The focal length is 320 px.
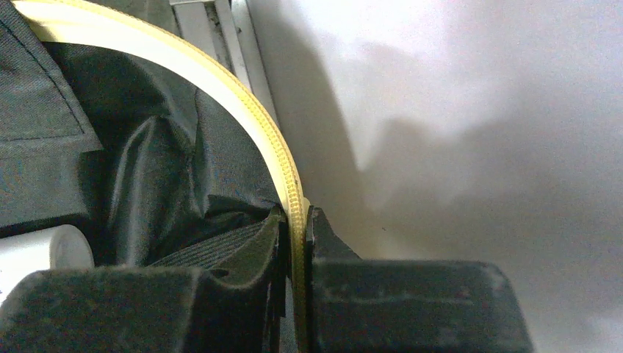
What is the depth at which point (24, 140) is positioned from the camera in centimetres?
14.7

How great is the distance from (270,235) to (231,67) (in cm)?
17.3

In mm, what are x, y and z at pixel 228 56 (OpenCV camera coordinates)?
(-66, -87, 236)

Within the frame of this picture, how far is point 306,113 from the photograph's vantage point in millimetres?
226

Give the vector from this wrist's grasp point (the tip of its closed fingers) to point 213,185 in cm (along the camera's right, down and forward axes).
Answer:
(-4.5, -1.4, 0.5)

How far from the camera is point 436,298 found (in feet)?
0.104

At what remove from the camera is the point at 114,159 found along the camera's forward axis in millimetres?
167

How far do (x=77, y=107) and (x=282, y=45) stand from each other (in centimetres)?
13.5

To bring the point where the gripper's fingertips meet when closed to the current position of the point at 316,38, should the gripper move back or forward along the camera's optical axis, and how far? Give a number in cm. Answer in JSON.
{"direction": "forward", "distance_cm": 5.4}

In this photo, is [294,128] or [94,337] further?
[294,128]

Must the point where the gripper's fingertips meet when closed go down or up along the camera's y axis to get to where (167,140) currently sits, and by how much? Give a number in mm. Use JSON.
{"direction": "up", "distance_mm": 37}

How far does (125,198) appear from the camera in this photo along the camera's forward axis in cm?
16.8

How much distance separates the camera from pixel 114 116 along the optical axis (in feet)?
0.522

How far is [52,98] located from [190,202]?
77 mm

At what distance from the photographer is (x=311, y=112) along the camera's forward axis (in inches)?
8.75

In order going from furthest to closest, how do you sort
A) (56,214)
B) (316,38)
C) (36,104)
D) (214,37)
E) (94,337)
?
(214,37), (316,38), (56,214), (36,104), (94,337)

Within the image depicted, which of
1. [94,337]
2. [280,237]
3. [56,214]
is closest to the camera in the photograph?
[94,337]

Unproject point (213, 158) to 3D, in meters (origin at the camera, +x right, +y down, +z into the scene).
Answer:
(-0.050, -0.008, 0.153)

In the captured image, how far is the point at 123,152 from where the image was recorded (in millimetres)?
166

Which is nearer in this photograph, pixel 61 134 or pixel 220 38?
pixel 61 134

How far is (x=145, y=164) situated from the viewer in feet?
0.539

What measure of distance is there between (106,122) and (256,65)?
118mm

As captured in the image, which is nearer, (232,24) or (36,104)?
(36,104)

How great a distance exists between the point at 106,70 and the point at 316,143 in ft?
0.417

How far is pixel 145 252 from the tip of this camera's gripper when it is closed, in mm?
88

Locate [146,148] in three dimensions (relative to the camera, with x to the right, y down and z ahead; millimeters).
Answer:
(-89, -14, 165)
